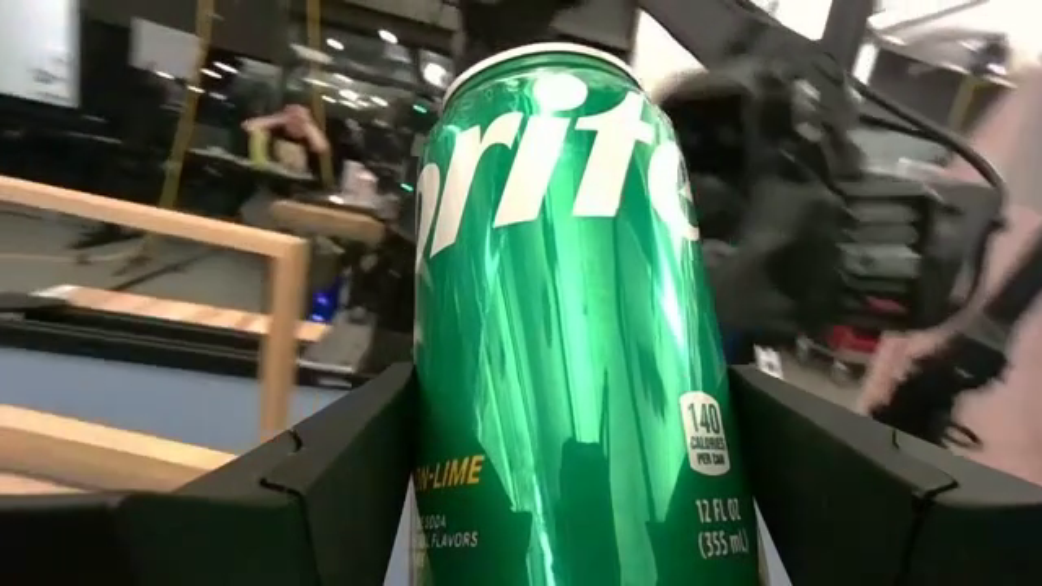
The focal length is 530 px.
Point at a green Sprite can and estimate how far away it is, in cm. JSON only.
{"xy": [580, 477], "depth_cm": 8.1}
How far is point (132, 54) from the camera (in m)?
2.958
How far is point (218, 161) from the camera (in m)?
3.046
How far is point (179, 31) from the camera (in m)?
2.980
